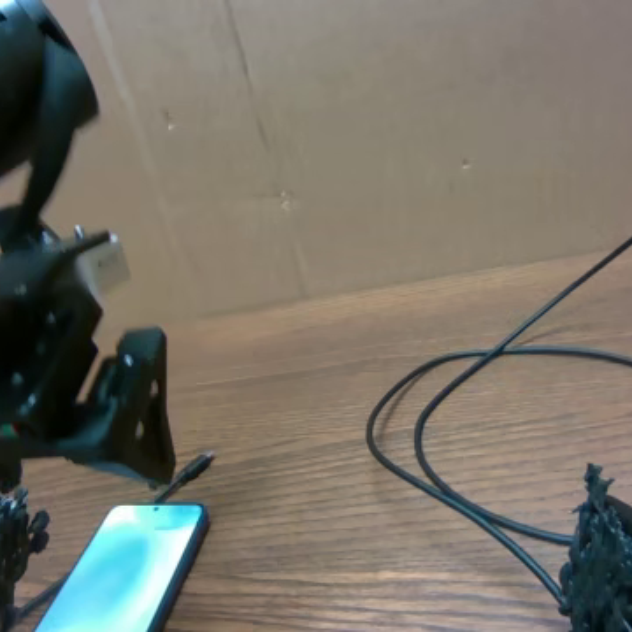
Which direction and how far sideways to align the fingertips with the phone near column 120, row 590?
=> Left 107 mm
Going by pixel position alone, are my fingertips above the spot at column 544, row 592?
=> Yes
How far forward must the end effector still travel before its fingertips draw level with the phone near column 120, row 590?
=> Approx. 159 mm
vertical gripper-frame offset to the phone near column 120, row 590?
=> Down 210 mm
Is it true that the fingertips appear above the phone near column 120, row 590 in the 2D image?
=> Yes
